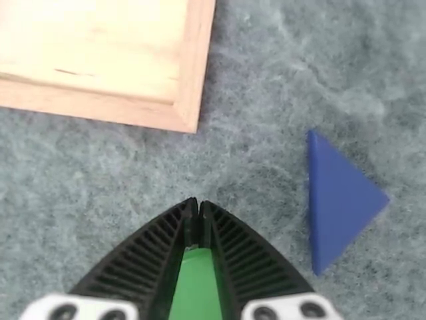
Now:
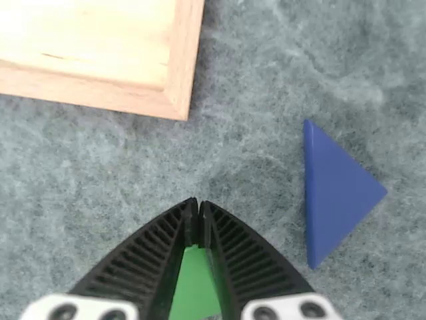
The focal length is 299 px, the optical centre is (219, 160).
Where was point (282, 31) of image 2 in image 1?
[287, 46]
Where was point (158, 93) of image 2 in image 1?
[168, 107]
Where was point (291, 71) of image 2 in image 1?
[295, 84]
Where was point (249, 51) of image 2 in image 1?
[255, 65]
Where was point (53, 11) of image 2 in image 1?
[66, 28]
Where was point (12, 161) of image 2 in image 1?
[26, 172]
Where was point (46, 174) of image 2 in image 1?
[58, 185]
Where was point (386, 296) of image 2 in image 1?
[389, 301]
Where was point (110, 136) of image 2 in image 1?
[121, 148]
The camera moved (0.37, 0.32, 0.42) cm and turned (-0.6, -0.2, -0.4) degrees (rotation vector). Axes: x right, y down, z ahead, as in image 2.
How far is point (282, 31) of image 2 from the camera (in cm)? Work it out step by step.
In image 1: (287, 46)
Lens distortion: small
With the camera's turn undone = (287, 46) rotated by (0.6, 0.2, 0.4) degrees = (289, 43)
Parallax in y = 43 − 31 = 12 px
Pixels from centre = 43 − 160 = -117 px
Depth = (focal length × move down − pixels from centre × move ahead) ÷ parallax = (299 × 0.32 − (-117) × 0.42) ÷ 12 = (95.68 − (-49.14)) ÷ 12 = 144.82 ÷ 12 = 12.1 cm
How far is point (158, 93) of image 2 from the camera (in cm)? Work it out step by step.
In image 1: (168, 107)
Lens distortion: small
With the camera's turn undone = (168, 107) rotated by (0.6, 0.2, 0.4) degrees = (169, 103)
Parallax in x = 169 − 158 = 11 px
Pixels from centre = 169 − 219 = -50 px
Depth = (focal length × move right − pixels from centre × move ahead) ÷ parallax = (299 × 0.37 − (-50) × 0.42) ÷ 11 = (110.63 − (-21)) ÷ 11 = 131.63 ÷ 11 = 12.0 cm
